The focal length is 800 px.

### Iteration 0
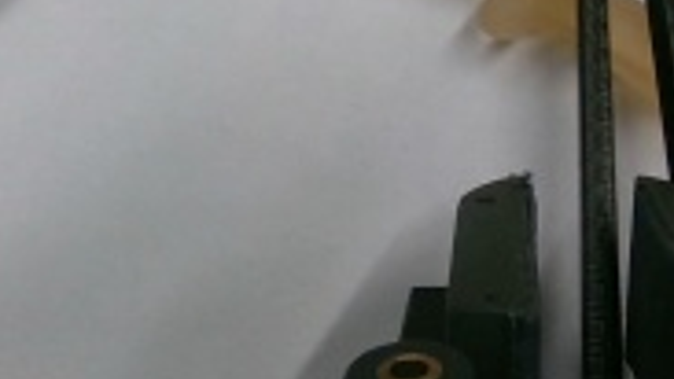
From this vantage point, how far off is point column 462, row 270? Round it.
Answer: around 0.08 meters
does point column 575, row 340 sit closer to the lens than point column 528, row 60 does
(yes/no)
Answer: yes

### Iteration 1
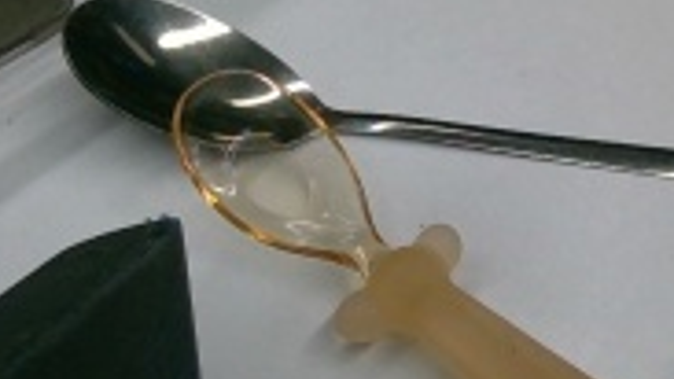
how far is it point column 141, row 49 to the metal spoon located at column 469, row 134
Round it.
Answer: around 0.07 meters

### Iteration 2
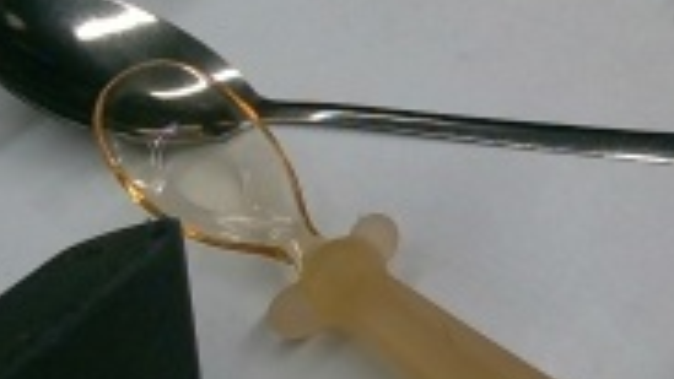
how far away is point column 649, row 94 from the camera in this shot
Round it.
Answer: around 0.18 meters
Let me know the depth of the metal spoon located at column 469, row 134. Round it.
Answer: around 0.17 meters
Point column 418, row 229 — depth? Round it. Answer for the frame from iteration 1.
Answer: around 0.16 meters

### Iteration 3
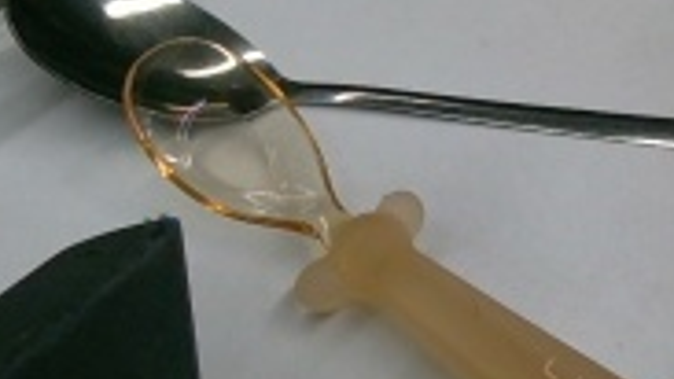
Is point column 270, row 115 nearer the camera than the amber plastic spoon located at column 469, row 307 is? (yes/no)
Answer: no
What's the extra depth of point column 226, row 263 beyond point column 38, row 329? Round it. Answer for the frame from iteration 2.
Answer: around 0.08 meters

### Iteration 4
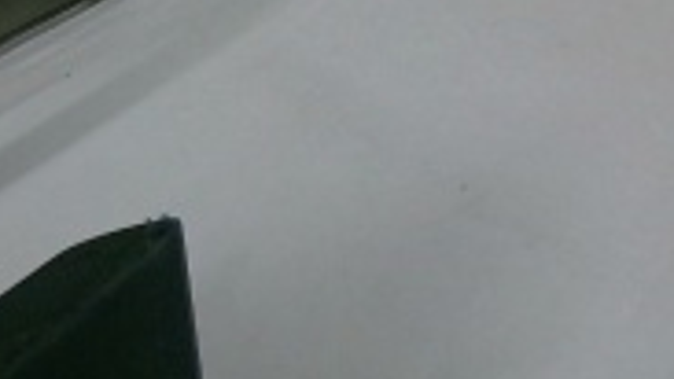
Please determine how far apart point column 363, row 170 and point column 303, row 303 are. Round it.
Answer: around 0.03 meters

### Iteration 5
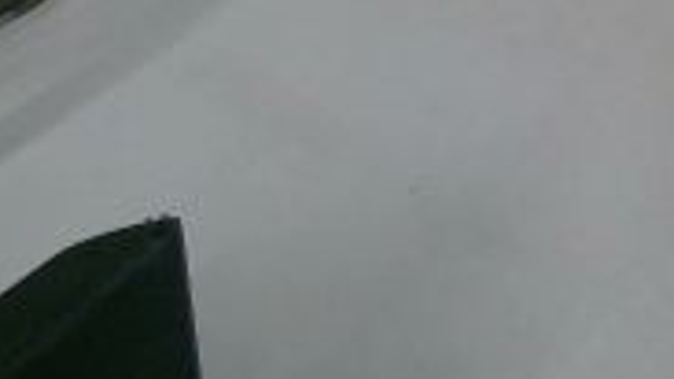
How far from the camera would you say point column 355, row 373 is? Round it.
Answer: around 0.14 meters
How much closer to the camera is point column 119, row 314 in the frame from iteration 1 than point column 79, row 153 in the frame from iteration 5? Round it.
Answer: 0.09 meters
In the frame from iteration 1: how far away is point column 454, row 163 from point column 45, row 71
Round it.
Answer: around 0.09 meters
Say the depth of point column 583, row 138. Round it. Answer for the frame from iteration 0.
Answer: around 0.11 meters
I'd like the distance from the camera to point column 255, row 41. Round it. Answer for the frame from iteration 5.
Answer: around 0.19 meters
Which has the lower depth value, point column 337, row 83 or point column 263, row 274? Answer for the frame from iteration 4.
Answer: point column 263, row 274
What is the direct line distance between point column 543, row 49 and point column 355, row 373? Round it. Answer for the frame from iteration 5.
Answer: around 0.09 meters
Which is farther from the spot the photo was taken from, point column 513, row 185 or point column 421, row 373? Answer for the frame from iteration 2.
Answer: point column 513, row 185
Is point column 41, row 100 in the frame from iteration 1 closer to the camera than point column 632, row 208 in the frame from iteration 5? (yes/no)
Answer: no
